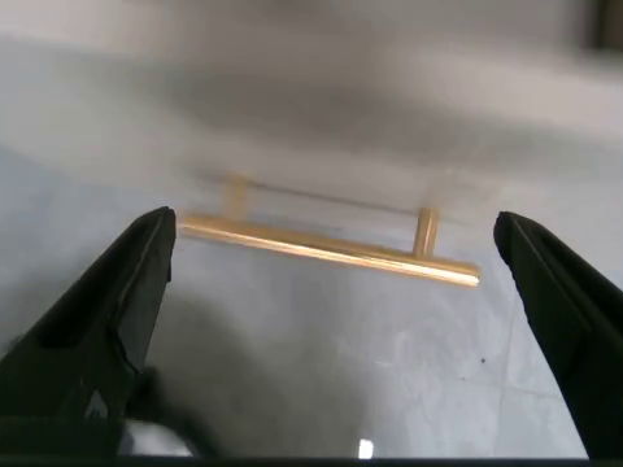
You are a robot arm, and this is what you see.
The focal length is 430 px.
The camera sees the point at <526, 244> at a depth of 11.3 cm.
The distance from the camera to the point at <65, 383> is 6.9 cm.
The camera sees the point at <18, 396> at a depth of 6.6 cm.
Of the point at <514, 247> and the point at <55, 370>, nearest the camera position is the point at <55, 370>.
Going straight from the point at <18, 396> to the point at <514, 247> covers 11.9 cm.
